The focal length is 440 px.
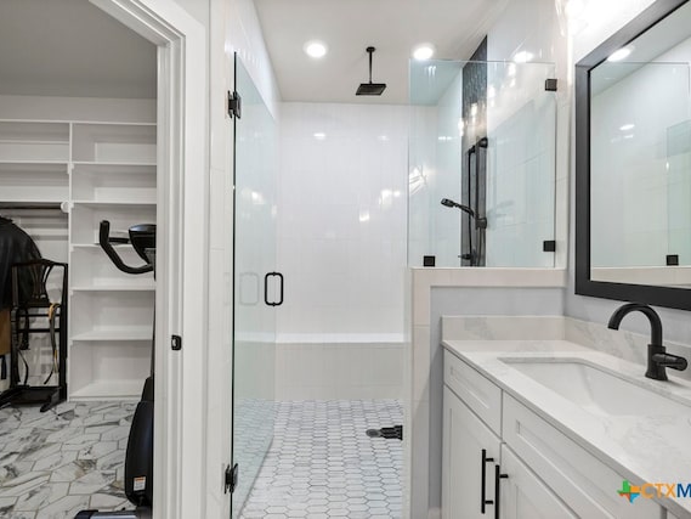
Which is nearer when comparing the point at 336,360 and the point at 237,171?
the point at 237,171

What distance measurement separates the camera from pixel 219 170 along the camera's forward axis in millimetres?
1676

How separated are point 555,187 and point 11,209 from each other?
4.01 metres

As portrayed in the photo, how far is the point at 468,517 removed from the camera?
1.46 metres

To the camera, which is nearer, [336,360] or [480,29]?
[480,29]

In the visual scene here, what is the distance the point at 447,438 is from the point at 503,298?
24.5 inches

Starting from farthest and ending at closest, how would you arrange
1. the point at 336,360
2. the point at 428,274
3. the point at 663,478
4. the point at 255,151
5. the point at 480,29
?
the point at 336,360
the point at 480,29
the point at 255,151
the point at 428,274
the point at 663,478

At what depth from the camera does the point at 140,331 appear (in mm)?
3641

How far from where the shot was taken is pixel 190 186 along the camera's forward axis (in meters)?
1.58

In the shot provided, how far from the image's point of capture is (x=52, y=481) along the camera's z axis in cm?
232

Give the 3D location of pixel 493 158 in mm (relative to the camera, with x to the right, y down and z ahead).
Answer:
(711, -484, 2099)

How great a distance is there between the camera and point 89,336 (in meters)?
3.48

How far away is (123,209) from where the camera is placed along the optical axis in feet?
12.1

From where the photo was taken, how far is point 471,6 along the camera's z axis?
2531 millimetres

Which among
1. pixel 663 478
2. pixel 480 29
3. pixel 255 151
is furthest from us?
pixel 480 29

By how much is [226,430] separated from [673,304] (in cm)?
162

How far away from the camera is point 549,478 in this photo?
3.15 feet

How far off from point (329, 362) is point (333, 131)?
216cm

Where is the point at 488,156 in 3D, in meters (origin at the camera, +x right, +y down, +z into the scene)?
(0.69, -0.50, 2.11)

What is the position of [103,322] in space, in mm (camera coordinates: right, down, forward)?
(-2070, 541, 3708)

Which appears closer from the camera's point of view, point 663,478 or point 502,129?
point 663,478

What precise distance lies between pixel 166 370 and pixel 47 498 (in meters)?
1.28

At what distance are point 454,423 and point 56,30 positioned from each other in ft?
10.1
